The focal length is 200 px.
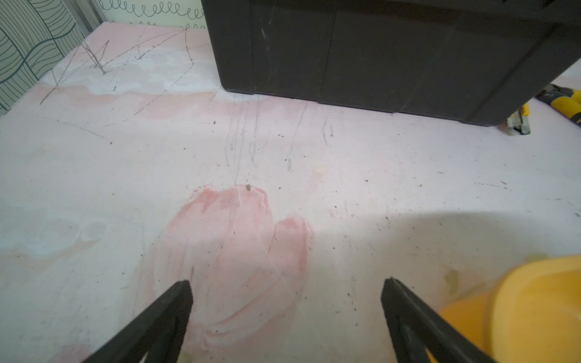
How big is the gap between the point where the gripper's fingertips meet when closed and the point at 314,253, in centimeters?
5.8

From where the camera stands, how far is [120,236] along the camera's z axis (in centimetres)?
14.8

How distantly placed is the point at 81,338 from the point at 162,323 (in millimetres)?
90

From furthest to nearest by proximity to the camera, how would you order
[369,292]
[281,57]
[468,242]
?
[281,57]
[468,242]
[369,292]

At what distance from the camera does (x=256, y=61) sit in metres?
0.206

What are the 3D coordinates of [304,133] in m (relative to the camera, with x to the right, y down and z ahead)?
(0.018, -0.044, 0.216)

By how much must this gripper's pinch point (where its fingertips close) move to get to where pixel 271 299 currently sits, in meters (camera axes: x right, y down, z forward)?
(-0.010, 0.024, 0.037)

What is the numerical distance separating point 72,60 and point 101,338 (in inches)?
12.67

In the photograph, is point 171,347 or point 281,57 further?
point 281,57

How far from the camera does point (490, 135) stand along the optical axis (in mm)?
230

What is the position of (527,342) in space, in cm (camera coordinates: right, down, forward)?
(8.6, 5.5, 7.3)

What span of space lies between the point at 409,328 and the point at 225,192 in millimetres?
143

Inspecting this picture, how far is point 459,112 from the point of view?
224mm

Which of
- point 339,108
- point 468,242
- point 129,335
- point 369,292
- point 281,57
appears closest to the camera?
point 129,335

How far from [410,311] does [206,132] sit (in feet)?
0.676

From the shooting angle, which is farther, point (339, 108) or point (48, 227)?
point (339, 108)

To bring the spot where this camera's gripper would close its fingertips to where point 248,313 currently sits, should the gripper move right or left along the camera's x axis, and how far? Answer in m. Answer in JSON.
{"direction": "left", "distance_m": 0.024}

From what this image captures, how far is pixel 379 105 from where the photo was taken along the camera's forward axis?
230mm

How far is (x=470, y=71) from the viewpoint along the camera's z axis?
187 millimetres

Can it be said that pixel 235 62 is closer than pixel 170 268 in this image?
No

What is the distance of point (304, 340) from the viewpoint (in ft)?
0.399

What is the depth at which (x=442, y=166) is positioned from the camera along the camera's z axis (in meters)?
0.202

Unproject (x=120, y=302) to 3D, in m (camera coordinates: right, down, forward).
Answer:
(-0.104, 0.073, 0.127)

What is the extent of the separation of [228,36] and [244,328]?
0.723 feet

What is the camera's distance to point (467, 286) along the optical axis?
14.2cm

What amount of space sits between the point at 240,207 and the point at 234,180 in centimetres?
2.6

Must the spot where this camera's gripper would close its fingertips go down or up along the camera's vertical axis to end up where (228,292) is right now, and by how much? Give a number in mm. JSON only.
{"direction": "down", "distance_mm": 20}
